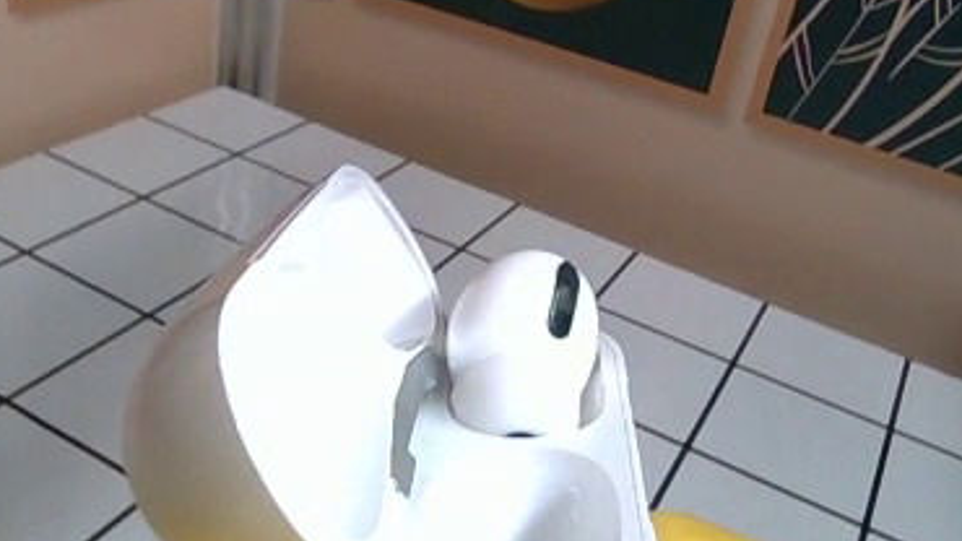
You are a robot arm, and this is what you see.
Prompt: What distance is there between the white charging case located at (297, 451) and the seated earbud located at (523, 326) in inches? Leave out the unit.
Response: 1.3

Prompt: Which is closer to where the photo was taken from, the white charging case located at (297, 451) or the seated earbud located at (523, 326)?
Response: white charging case

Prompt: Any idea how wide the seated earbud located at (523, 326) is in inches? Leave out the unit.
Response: 0.6

